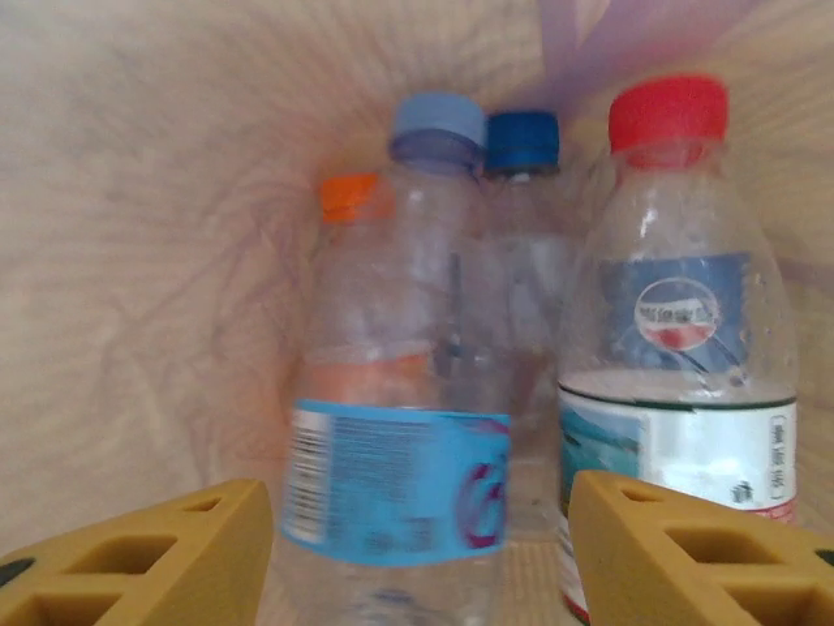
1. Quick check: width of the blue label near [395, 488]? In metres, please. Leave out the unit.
0.043
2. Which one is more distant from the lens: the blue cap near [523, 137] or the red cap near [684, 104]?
blue cap
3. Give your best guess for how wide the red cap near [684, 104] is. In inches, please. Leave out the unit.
0.7
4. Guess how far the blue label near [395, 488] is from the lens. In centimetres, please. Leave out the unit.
14.1
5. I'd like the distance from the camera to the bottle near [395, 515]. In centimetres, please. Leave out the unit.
14.0
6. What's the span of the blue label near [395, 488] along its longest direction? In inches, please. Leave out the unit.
2.6
